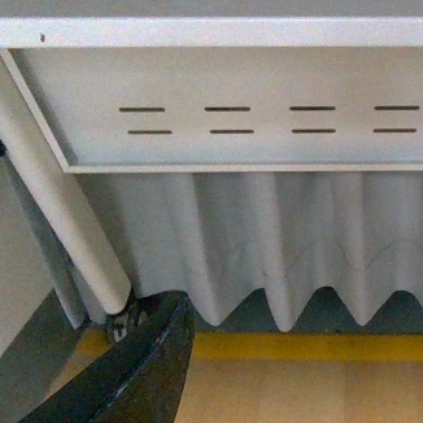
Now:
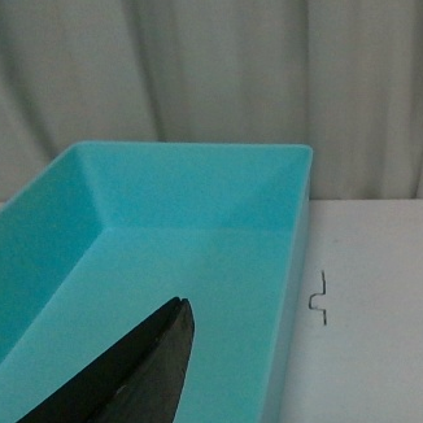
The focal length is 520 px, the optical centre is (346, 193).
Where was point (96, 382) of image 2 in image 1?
on the gripper
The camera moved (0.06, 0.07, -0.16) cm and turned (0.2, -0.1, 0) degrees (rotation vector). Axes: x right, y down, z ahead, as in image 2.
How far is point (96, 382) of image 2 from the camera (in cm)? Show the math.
Match in image 1: it moves with the camera, so can't triangulate
Depth ≈ 7.5 cm
